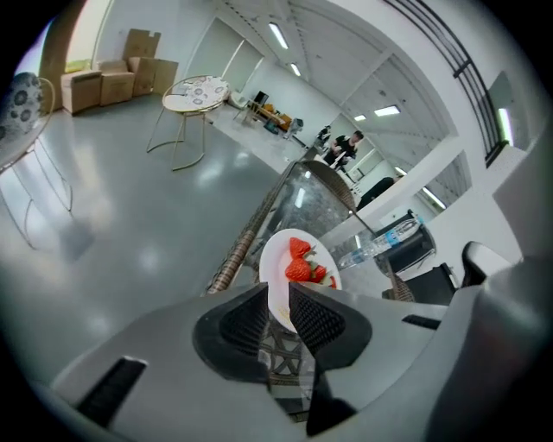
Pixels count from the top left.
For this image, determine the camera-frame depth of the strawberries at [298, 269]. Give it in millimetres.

approximately 144 millimetres

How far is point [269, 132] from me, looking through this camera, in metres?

approximately 3.593 metres

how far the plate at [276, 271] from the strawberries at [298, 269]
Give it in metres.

approximately 0.026 metres

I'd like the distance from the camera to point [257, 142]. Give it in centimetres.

approximately 265.7 centimetres

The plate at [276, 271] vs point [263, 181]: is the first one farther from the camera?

no

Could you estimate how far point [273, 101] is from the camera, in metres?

approximately 4.112 metres

